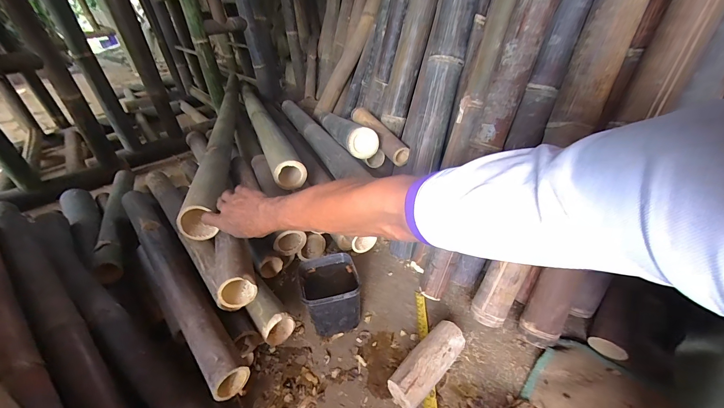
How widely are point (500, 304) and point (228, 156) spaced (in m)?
0.752

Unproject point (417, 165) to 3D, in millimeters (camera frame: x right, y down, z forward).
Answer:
(123, -85, 681)

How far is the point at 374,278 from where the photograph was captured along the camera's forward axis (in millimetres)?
725

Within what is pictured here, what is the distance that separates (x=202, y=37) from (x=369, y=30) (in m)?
0.738

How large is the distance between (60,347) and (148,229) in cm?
26.3

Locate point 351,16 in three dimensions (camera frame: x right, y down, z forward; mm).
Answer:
(-54, -922, 1502)

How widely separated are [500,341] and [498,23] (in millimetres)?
574

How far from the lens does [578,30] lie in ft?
1.587

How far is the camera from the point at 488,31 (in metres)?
0.536

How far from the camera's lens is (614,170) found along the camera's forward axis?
16.5 cm

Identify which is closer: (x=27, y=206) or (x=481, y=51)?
(x=481, y=51)

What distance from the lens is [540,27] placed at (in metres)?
0.479

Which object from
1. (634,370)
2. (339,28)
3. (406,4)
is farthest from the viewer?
(339,28)

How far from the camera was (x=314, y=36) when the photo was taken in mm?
1926

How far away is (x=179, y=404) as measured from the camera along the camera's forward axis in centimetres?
44.7

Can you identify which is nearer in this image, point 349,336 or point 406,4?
point 349,336

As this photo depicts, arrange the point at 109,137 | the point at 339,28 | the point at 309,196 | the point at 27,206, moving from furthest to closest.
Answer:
the point at 339,28 → the point at 109,137 → the point at 27,206 → the point at 309,196

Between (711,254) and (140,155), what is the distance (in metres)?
1.580

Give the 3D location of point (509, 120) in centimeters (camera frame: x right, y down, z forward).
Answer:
(25.4, -14.3, 52.4)

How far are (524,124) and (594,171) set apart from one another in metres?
0.428

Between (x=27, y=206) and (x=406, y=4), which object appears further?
(x=27, y=206)

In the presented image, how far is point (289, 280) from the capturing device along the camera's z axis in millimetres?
732

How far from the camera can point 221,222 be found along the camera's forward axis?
1.702 feet
